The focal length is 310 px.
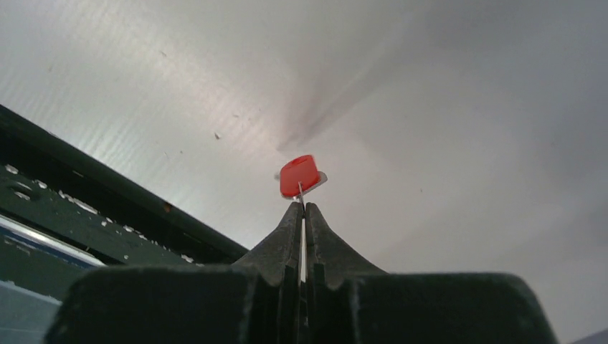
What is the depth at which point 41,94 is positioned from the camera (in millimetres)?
175

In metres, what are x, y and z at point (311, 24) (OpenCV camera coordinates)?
(0.003, -0.079, 0.165)

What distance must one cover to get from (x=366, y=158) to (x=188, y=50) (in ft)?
0.427

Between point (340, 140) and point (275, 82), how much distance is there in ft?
0.189

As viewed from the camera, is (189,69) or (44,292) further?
(44,292)

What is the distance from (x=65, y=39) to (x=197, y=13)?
7.1cm

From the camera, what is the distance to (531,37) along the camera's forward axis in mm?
177

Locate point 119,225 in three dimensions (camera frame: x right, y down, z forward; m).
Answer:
(-0.143, 0.040, 0.233)

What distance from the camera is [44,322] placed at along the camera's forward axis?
0.966 feet

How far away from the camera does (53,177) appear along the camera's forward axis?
0.696 feet

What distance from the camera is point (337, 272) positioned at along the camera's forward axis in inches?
2.82

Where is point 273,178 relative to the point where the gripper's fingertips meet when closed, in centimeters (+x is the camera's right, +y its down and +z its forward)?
(-2.2, -1.2, 7.2)

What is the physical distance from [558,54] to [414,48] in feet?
0.296

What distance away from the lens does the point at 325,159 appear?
0.215 m

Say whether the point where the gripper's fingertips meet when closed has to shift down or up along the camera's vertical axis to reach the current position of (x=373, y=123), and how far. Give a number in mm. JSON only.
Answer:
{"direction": "up", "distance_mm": 49}

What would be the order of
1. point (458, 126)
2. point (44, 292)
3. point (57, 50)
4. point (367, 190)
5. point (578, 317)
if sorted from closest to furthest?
point (57, 50)
point (458, 126)
point (367, 190)
point (44, 292)
point (578, 317)

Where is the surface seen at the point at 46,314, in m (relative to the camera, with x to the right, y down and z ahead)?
(-0.245, 0.134, 0.288)

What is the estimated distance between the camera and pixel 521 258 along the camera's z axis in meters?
0.296

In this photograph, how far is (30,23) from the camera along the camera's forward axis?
0.509 feet

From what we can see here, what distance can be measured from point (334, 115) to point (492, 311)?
0.173m

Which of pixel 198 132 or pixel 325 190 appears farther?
pixel 325 190

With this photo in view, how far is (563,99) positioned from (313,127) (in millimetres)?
166

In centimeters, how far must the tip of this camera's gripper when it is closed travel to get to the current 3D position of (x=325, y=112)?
7.2

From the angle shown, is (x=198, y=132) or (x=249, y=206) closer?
(x=198, y=132)

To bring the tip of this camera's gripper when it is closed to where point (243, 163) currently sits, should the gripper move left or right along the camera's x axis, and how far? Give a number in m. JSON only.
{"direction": "left", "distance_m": 0.042}

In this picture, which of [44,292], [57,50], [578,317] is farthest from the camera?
[578,317]

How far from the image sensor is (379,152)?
214 millimetres
